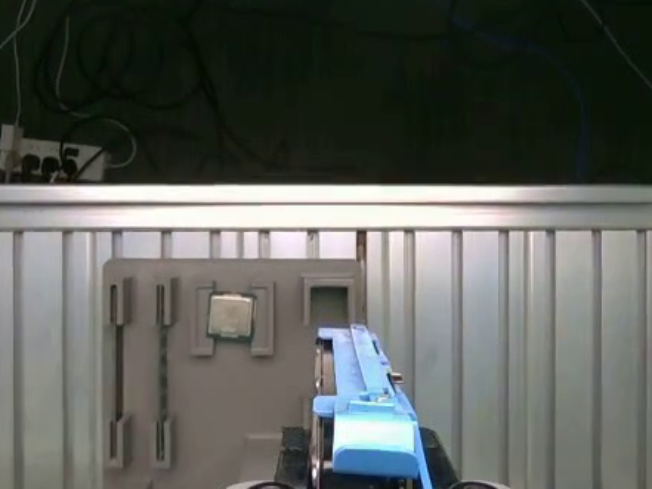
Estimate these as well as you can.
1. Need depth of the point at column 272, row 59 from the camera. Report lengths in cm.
128.6 cm
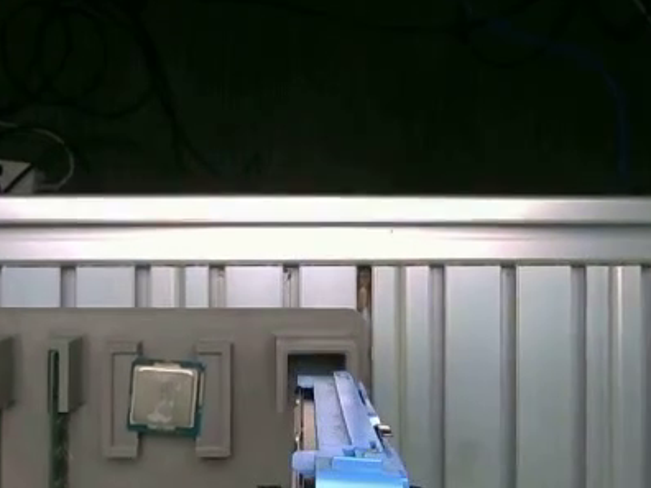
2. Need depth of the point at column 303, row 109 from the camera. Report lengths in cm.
118.4 cm
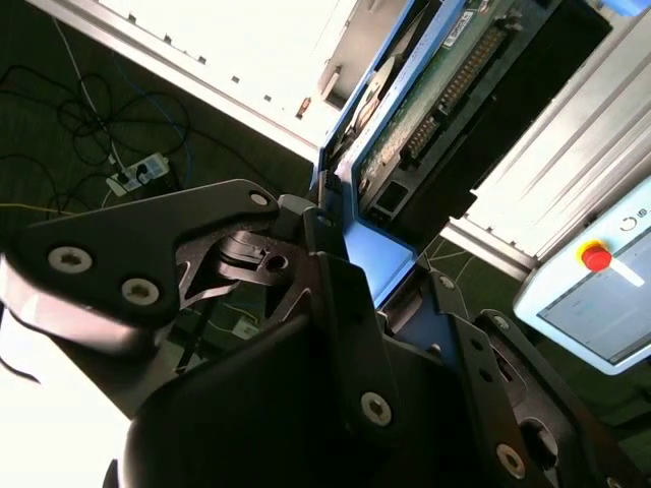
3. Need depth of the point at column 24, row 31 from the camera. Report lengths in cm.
120.3 cm
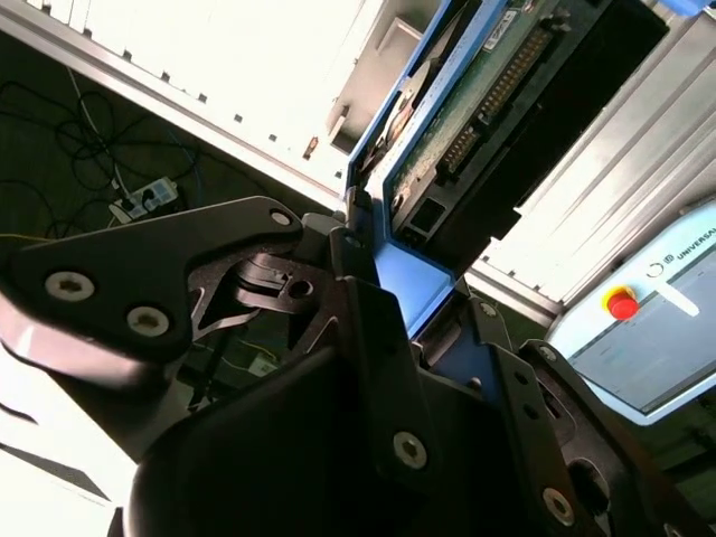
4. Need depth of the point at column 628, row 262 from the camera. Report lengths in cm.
48.1 cm
